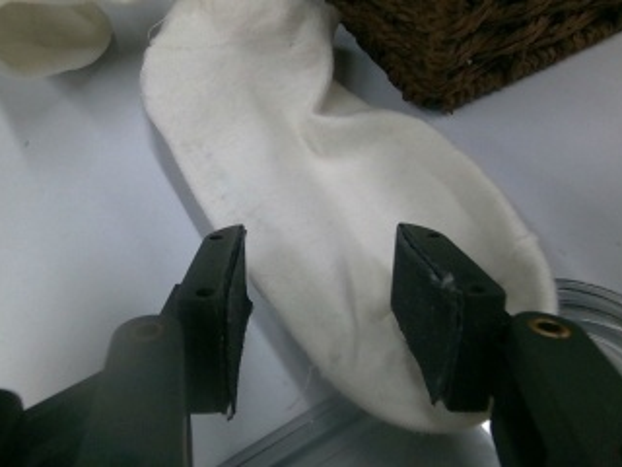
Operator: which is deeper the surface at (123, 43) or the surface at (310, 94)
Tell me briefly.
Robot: The surface at (123, 43).
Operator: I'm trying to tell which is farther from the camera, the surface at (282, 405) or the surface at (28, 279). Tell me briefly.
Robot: That's the surface at (28, 279).
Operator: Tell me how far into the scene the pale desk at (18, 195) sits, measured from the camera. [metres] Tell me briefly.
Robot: I'd estimate 0.149 m.
